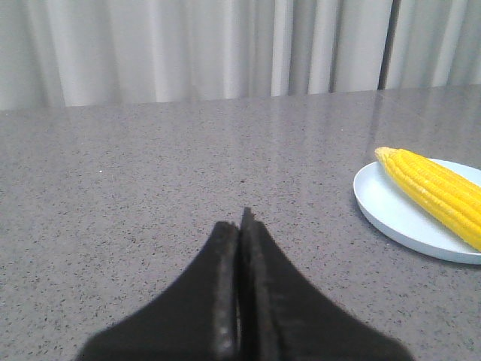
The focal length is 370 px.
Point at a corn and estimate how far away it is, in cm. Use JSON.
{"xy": [446, 195], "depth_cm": 36.1}
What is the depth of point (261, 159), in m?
0.523
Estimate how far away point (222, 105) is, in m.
0.735
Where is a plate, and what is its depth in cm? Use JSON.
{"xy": [385, 204], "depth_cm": 41.3}
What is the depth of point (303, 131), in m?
0.614
